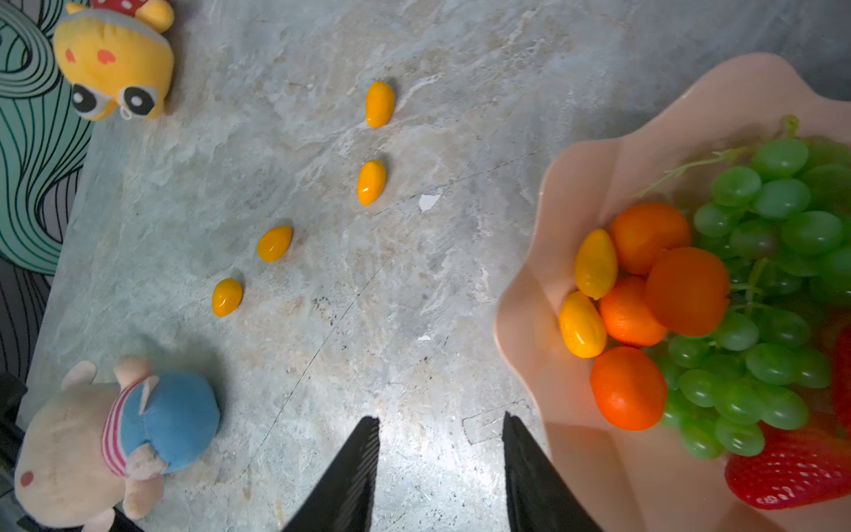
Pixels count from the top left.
Query: How far are the tips of the gripper jaws from the peach-pink scalloped bowl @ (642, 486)?
Result: 0.150 metres, roughly.
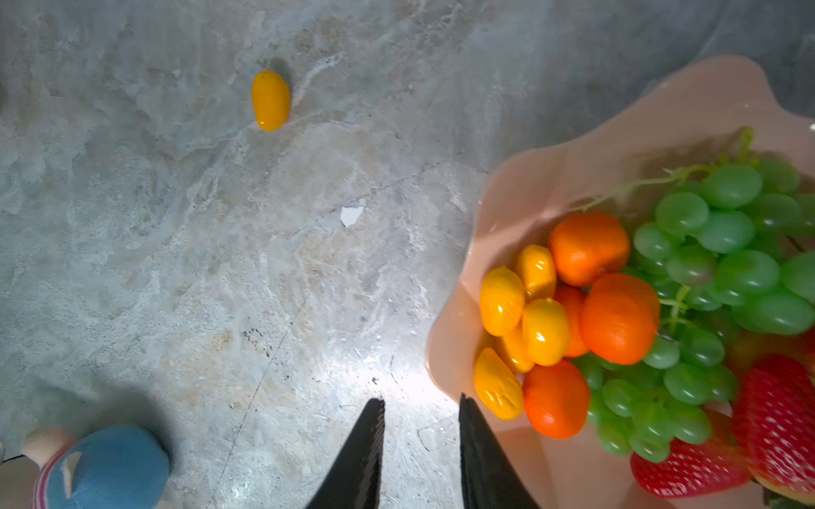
Query: How far are the tips of the gripper jaws from the small oval yellow-orange toy kumquat @ (496, 384)?
Result: 0.084 metres, roughly.
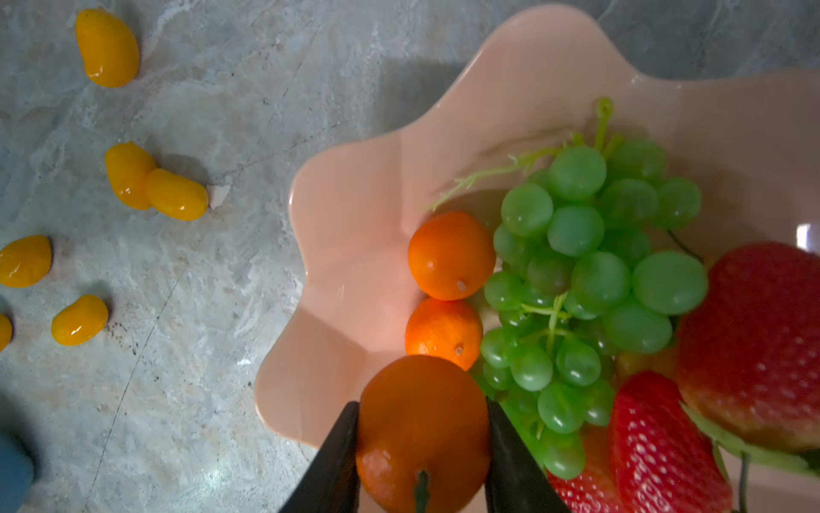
Query: How far are the tips of the gripper jaws from the fruit bowl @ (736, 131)?
Result: 0.146 metres, roughly.
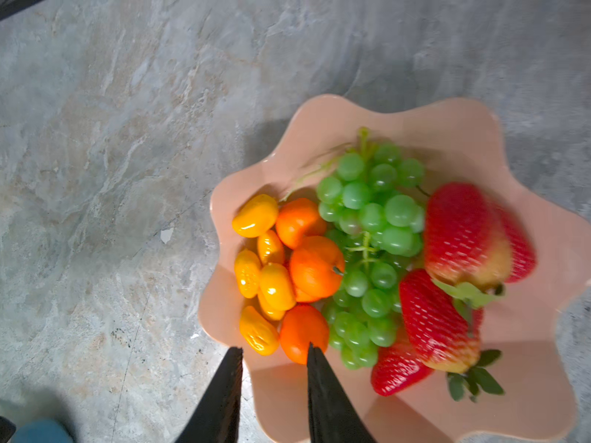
Query: How far are the tips of the gripper jaws from the small oval yellow-orange toy kumquat @ (258, 331)?
Result: 0.115 metres, roughly.
